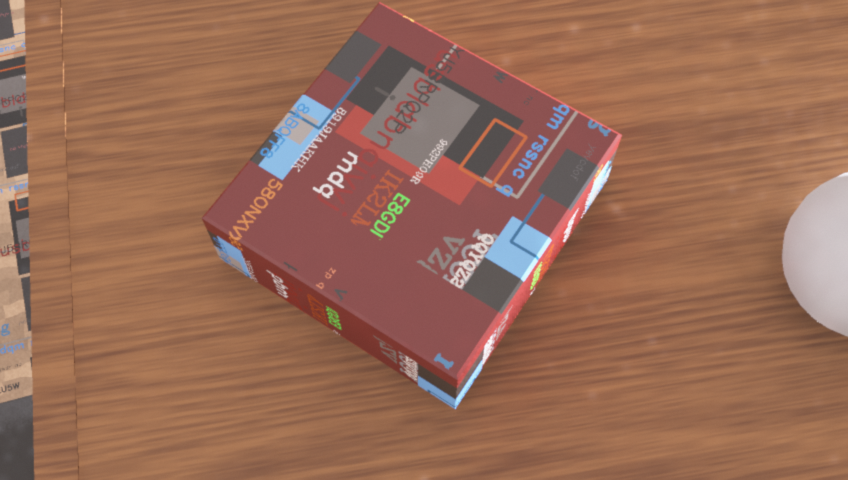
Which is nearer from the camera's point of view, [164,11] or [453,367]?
[453,367]

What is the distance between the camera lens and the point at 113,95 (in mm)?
312

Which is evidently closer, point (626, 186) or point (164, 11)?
point (626, 186)

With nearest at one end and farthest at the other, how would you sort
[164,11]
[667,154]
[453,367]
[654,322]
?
[453,367] → [654,322] → [667,154] → [164,11]

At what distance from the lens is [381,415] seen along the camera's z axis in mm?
273

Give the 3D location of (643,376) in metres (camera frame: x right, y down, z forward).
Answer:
(0.057, 0.036, 0.277)

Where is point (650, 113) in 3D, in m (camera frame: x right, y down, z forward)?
(0.066, -0.037, 0.309)

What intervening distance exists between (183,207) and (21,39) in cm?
181.5

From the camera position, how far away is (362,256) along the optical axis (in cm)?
26.1

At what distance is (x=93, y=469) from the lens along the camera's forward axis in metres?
0.268

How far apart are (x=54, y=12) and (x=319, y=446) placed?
0.158 metres

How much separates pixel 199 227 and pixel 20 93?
1.754m

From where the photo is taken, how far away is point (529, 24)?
322 mm

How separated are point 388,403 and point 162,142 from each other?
3.98 inches

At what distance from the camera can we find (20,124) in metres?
1.874

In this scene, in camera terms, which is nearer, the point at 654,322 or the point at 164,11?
the point at 654,322

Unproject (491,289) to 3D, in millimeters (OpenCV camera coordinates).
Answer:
(16, 12, 258)

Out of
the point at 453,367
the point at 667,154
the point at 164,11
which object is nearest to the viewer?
the point at 453,367

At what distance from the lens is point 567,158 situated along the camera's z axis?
0.272m

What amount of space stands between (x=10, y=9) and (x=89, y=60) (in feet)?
5.985

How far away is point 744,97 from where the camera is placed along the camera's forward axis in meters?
0.311

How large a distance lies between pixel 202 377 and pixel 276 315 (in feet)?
0.082

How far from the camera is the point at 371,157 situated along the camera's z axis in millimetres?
272
